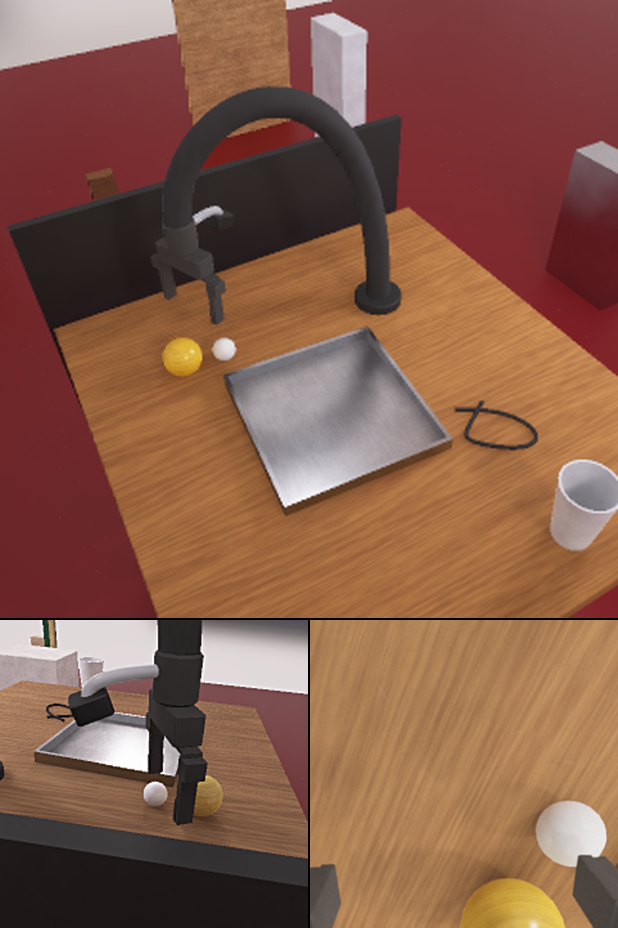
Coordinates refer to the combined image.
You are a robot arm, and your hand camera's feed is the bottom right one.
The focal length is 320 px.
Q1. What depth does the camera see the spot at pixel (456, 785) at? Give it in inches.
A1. 8.1

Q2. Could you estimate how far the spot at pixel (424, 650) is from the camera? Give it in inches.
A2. 6.9

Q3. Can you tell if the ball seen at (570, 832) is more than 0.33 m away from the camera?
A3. no

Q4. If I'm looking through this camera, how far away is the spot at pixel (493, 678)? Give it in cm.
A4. 18.4

